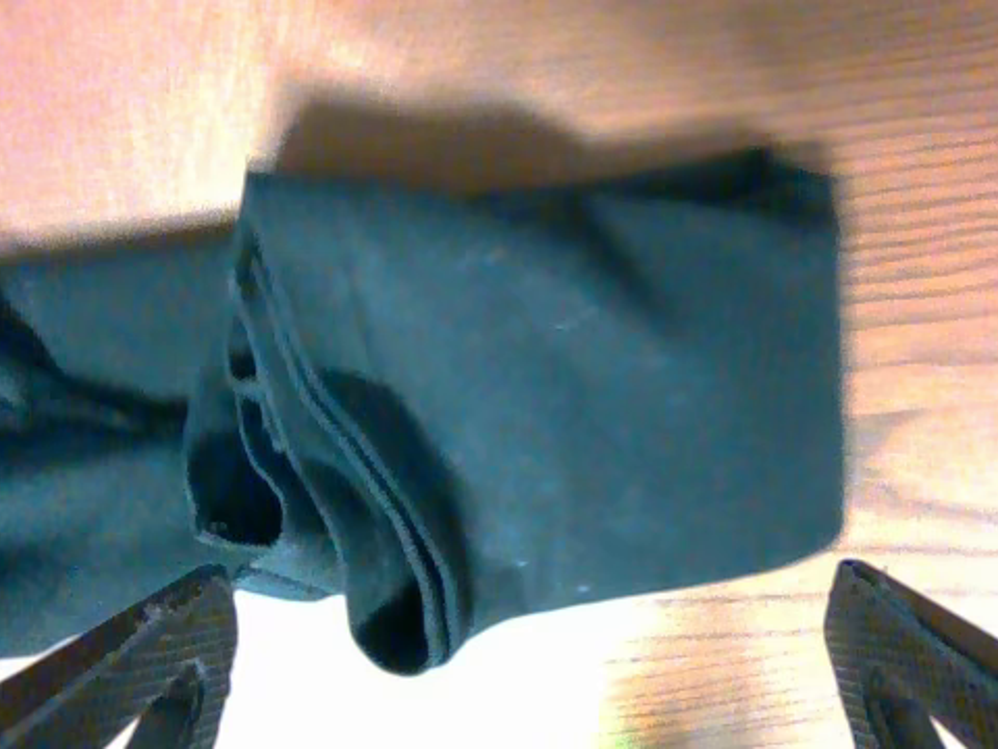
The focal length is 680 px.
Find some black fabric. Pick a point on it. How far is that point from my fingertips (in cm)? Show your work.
Where the fingertips would meet: at (524, 619), depth ≈ 9.5 cm
Black fabric: at (479, 404), depth ≈ 18.0 cm
Ahead = object depth - fingertip depth = 18.0 - 9.5 = 8.5 cm
Right of the fingertips ≈ -1.2 cm
Down from the fingertips ≈ -2.6 cm
Distance = √(ahead² + right² + down²) = √(8.5² + (-1.2)² + (-2.6)²) = 9.0 cm
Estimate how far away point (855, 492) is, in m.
0.24
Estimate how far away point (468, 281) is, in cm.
16.8
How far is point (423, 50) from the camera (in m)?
0.18
